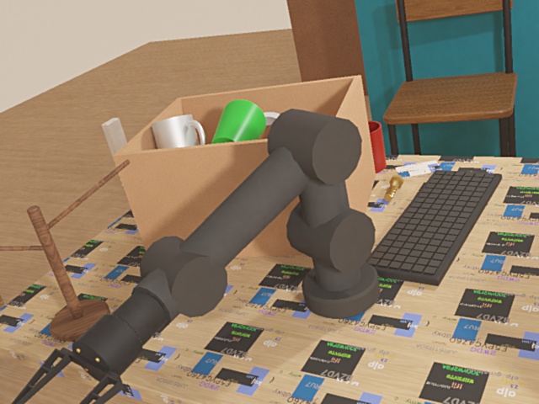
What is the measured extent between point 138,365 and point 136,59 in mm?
5888

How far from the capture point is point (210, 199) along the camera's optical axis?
1101mm

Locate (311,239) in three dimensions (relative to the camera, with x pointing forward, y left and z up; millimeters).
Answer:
(893, -59, -53)

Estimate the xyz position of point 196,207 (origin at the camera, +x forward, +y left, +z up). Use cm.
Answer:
(111.8, 12.9, -1.0)

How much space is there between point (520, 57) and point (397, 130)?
0.63 meters

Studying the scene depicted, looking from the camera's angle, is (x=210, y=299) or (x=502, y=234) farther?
(x=502, y=234)

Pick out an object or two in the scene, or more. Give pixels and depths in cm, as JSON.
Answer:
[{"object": "keyboard", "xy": [434, 226], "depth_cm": 107.1}, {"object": "bolt", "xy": [393, 187], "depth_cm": 122.3}]

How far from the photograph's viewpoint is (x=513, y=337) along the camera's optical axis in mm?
821

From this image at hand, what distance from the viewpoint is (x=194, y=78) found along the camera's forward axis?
17.148 feet

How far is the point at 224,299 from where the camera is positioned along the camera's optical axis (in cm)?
103.7

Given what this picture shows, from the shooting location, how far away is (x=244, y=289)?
1.05 meters

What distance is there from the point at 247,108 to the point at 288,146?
13.30 inches

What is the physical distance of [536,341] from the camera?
0.81 m

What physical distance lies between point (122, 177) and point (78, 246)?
1889mm

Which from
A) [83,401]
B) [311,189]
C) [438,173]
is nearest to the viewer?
[83,401]

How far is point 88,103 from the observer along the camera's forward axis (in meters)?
5.24

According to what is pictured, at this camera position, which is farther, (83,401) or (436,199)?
(436,199)

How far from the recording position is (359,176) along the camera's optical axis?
3.794 ft
